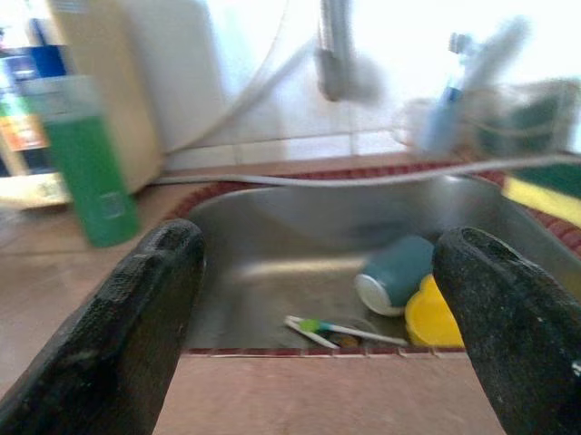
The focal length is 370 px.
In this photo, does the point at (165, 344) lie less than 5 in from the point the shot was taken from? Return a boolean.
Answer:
true
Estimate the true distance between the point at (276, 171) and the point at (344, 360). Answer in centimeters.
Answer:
38.5 cm
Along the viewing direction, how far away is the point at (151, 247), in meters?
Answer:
0.081 m
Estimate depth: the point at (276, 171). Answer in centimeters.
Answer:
56.6 cm
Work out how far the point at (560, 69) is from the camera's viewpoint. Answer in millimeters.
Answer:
467 mm
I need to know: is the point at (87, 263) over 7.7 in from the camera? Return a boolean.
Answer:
true
